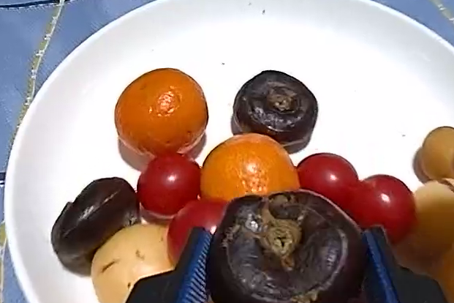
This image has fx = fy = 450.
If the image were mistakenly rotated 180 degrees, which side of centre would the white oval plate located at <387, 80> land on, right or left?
left
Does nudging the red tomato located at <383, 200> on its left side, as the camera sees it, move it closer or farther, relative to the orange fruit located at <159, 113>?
farther
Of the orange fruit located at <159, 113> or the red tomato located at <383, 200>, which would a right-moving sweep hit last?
the red tomato
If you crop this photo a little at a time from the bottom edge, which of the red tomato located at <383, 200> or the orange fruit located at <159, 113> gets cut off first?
the red tomato
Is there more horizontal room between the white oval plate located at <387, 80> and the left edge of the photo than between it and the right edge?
yes
